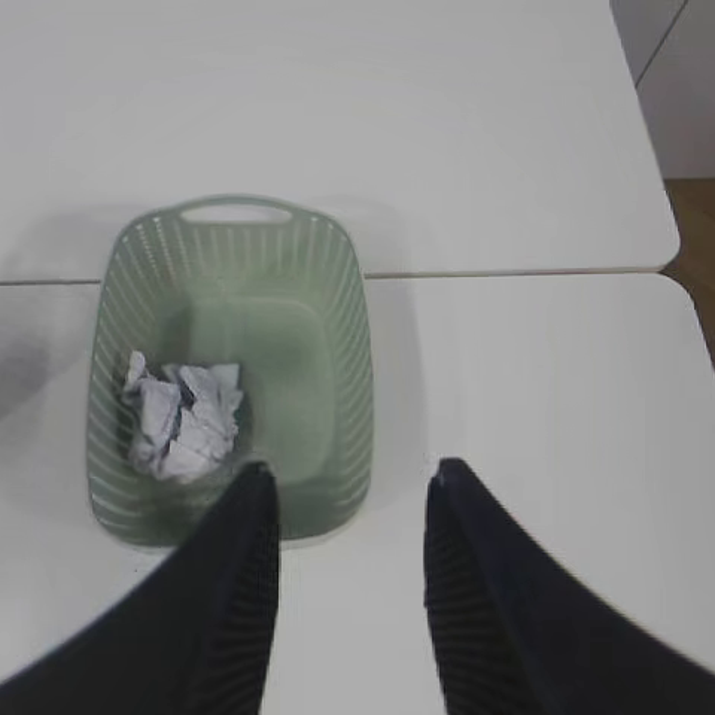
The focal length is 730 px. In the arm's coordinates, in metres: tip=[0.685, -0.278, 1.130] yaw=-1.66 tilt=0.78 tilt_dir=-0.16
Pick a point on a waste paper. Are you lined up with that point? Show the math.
Waste paper: pixel (185, 419)
Spot straight below the gripper: (297, 567)
Offset right in the image ≈ -0.069 m
Offset up in the image ≈ 0.082 m
Image right, in the arm's axes = (cos(yaw), sin(yaw)) = (cos(-1.66), sin(-1.66)) = (-0.089, -0.996)
Image up, in the arm's axes = (-sin(yaw), cos(yaw)) = (0.996, -0.089)
Move = offset right * image right + offset up * image up = -0.069 * (-0.089, -0.996) + 0.082 * (0.996, -0.089) = (0.088, 0.061) m
Target = tip + move = (0.685, -0.278) + (0.088, 0.061) = (0.773, -0.217) m
Length of the move = sqrt(0.088^2 + 0.061^2) = 0.107 m
Lined up (within 0.02 m)? 0.107 >= 0.02, so no
